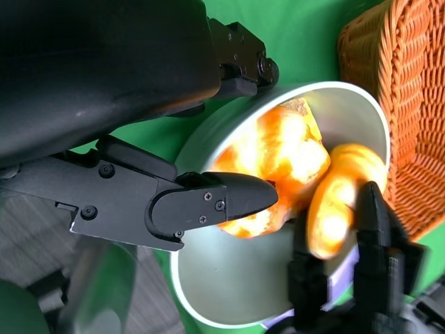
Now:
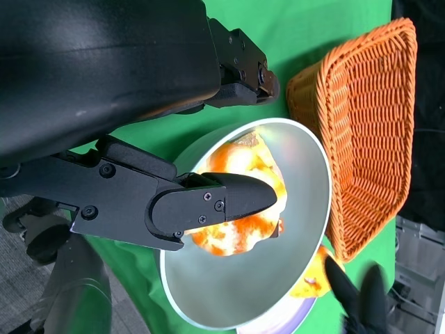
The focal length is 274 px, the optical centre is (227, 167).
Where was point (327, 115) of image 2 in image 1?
[391, 77]
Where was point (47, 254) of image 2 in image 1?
hidden
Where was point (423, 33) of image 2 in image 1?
out of view
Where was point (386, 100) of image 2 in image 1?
out of view
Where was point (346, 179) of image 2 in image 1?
[405, 156]
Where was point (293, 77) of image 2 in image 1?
[351, 22]
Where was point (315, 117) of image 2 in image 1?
[373, 79]
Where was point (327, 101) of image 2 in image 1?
[395, 57]
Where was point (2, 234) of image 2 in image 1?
hidden
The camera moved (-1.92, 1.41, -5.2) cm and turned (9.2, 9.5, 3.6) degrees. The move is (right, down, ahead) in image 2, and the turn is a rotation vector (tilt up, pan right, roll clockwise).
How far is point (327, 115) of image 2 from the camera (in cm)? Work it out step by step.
Match in image 1: (391, 77)
Lens distortion: small
Corrected for the turn = (391, 77) rotated by (-9.2, -9.5, -3.6) degrees = (326, 121)
Disparity in y = 121 − 115 = 6 px, too small to triangulate
Depth by eye ≈ 27.8 cm
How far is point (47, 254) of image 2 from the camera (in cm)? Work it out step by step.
Match in image 1: hidden, so can't triangulate
Depth by eye ≈ 54.5 cm
